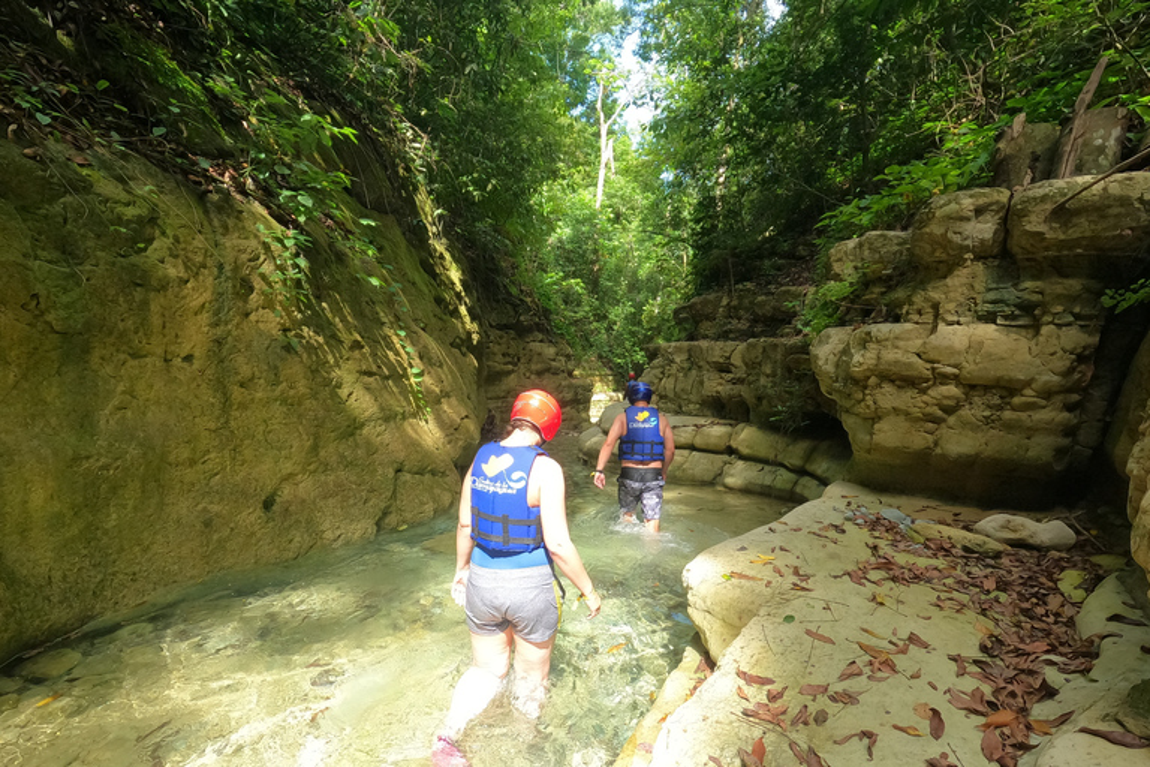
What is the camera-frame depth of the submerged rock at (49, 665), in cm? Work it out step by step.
Opposite edges: (17, 675), (82, 656)
Real size parallel to the image plane ≈ 39.9 cm
Size in the image = √((82 − 17)² + (675 − 656)²) = 68 px
Focal length ≈ 460 px
Distance from the camera = focal length × real size / size in the image = 460 × 39.9 / 68 = 269.9 cm
